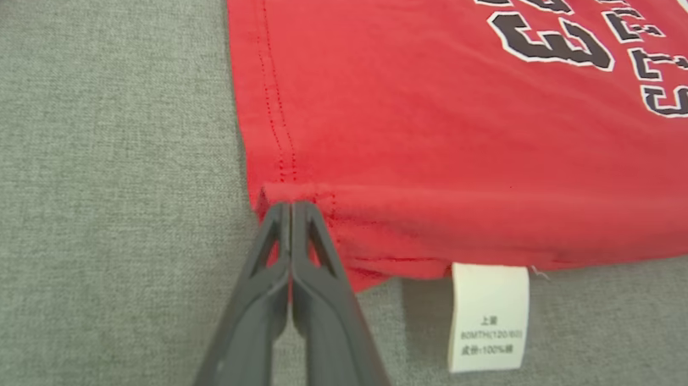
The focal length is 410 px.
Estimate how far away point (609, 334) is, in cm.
15.2
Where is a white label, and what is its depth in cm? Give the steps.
Position in the image: (489, 314)
Opposite edges: (486, 370), (492, 266)
Size in the image = √((492 - 486)² + (370 - 266)²) = 104 px
True size ≈ 3.2 cm
Distance from the camera = focal length × true size / size in the image = 410 × 3.2 / 104 = 12.6 cm
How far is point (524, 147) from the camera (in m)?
0.178
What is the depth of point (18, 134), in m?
0.133
